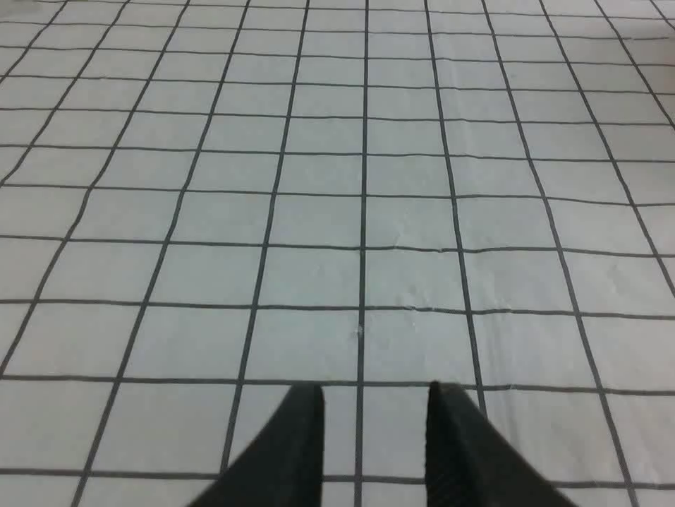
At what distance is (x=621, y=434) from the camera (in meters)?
0.23

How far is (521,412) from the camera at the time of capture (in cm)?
24.0

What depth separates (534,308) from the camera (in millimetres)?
277

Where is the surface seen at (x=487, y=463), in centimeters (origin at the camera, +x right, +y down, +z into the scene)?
(2.0, 2.8, 8.5)

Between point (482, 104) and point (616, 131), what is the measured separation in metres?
0.08

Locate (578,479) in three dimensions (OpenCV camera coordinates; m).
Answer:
(0.084, 0.079, 0.221)

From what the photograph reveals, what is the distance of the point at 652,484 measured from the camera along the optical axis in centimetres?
22.0

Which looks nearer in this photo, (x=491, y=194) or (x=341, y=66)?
(x=491, y=194)

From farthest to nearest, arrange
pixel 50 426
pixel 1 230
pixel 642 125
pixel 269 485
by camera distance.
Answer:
pixel 642 125 > pixel 1 230 > pixel 50 426 > pixel 269 485

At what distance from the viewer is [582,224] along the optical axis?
31.7 cm

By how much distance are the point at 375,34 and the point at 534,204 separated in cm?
20.5

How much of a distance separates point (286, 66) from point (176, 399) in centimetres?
26.0

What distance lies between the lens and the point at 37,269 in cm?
29.1

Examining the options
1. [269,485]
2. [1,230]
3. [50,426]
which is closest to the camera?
[269,485]

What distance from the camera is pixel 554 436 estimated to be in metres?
0.23

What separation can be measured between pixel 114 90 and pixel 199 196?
123 mm

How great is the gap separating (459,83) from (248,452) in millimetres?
366

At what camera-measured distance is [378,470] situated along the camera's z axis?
222 mm

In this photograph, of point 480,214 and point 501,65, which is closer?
point 480,214

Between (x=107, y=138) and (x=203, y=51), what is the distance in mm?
113

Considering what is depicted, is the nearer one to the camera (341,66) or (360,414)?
(360,414)

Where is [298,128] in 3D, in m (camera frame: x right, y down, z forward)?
(-0.023, -0.074, 0.376)

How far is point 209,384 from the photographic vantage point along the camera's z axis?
24.8cm
